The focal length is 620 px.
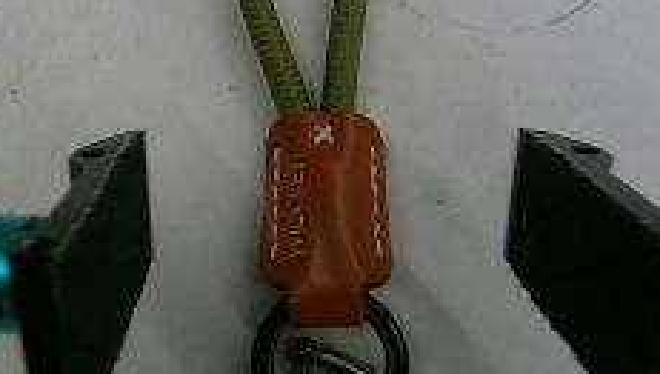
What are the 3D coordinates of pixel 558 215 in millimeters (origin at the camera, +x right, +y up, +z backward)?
(31, -4, -88)

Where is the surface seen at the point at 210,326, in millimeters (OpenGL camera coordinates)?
(-24, -27, -120)

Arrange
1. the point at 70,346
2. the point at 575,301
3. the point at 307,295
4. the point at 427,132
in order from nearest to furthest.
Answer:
the point at 70,346 → the point at 575,301 → the point at 307,295 → the point at 427,132

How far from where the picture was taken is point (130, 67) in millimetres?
138

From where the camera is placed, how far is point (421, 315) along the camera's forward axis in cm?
12.1

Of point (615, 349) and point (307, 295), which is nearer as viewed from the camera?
point (615, 349)

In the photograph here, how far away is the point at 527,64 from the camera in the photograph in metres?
0.137

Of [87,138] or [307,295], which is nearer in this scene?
[307,295]

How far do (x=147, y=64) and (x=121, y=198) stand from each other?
62 millimetres

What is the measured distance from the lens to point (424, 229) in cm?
12.6

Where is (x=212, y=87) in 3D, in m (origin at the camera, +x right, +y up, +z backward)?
(-0.026, 0.022, -0.136)

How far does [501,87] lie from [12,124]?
0.108 metres

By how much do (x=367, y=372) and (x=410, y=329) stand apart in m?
0.012

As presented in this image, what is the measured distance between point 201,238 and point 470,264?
0.174 ft

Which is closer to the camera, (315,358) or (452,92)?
(315,358)

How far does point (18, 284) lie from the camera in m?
0.062

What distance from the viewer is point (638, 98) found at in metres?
0.134

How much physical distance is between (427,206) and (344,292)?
0.089 ft

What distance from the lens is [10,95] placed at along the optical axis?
0.136m

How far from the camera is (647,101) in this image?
0.439 feet

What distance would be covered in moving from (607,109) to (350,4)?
58 millimetres

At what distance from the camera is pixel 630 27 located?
0.139 m

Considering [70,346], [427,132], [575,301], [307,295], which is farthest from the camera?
[427,132]
